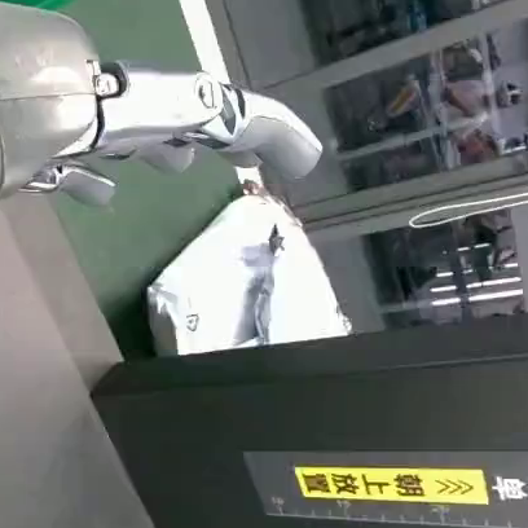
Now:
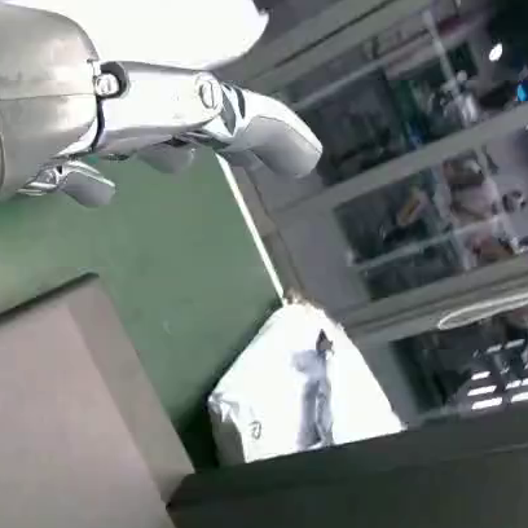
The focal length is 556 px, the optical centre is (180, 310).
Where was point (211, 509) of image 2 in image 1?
[132, 399]
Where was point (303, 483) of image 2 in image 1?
[219, 382]
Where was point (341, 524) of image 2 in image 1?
[251, 422]
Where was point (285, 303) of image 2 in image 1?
[245, 193]
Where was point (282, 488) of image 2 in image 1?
[200, 385]
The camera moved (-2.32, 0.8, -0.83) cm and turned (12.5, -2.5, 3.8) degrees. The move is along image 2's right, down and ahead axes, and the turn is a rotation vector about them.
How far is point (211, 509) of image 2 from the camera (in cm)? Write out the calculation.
In image 1: (132, 399)
Lens distortion: small
With the camera's turn undone = (132, 399) rotated by (-12.5, 2.5, -3.8) degrees = (165, 532)
Disparity in x = 165 - 211 = -46 px
Pixels from centre = 165 - 180 = -15 px
Depth = (focal length · move right - pixels from centre · move ahead) / disparity = (556 · (-2.32) - (-15) · (-0.83)) / (-46) = (-1289.92 - 12.45) / (-46) = -1302.37 / (-46) = 28.3 cm
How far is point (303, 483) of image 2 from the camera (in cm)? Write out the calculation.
In image 1: (219, 382)
Lens distortion: small
With the camera's turn undone = (219, 382) rotated by (-12.5, 2.5, -3.8) degrees = (255, 508)
Disparity in x = 255 - 303 = -48 px
Pixels from centre = 255 - 180 = 75 px
Depth = (focal length · move right - pixels from centre · move ahead) / disparity = (556 · (-2.32) - 75 · (-0.83)) / (-48) = (-1289.92 - (-62.25)) / (-48) = -1227.67 / (-48) = 25.6 cm
